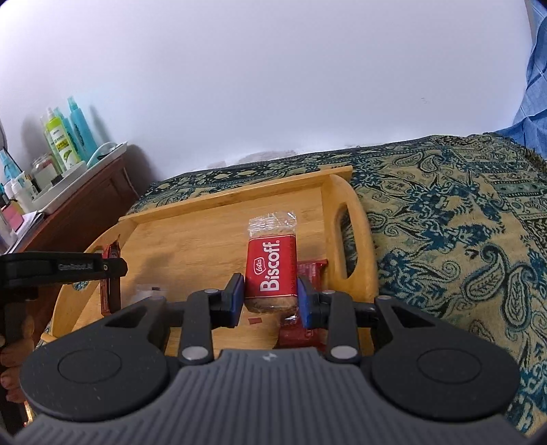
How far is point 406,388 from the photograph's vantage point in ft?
0.13

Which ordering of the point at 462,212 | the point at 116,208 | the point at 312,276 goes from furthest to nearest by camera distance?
the point at 116,208, the point at 462,212, the point at 312,276

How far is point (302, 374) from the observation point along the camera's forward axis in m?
0.05

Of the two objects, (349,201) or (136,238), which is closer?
(349,201)

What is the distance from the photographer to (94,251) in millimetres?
314

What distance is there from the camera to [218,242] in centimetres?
28.1

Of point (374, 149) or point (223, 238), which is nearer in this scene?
point (223, 238)

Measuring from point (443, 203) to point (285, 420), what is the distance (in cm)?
27.8

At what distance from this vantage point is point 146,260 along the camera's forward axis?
0.30 m

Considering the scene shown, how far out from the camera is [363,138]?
0.47m

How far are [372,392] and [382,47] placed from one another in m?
0.50

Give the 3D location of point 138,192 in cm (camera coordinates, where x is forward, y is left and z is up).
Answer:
(68.5, 39.6, 8.0)

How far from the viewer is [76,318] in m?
0.23

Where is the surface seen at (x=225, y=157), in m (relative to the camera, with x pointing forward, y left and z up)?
(0.569, 0.105, 0.140)

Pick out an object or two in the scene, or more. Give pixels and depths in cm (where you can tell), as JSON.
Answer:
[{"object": "tray", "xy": [222, 202], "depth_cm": 34.2}, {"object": "small white packet", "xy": [147, 291]}, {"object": "paisley cloth", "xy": [461, 239], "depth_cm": 18.8}, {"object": "red Biscoff biscuit pack", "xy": [271, 270], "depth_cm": 14.2}]

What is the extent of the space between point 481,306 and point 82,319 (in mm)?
409

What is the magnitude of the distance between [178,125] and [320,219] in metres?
0.44

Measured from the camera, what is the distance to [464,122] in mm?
391
